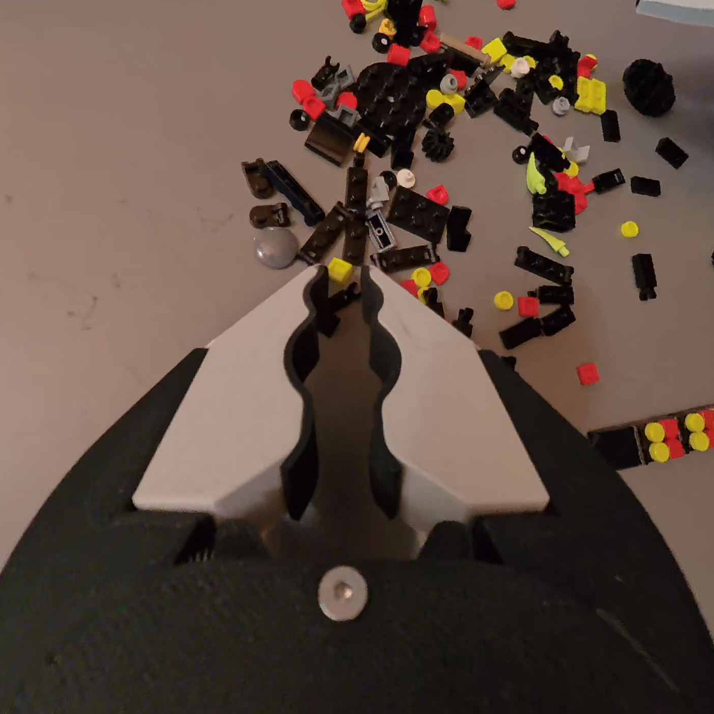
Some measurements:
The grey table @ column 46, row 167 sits 127 millimeters from the camera.
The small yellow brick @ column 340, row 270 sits 151 millimeters from the camera.
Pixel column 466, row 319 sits 164 millimeters from the camera.
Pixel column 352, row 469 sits 153 millimeters from the camera.
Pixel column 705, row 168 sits 218 millimeters from the camera.
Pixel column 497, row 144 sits 180 millimeters from the camera.
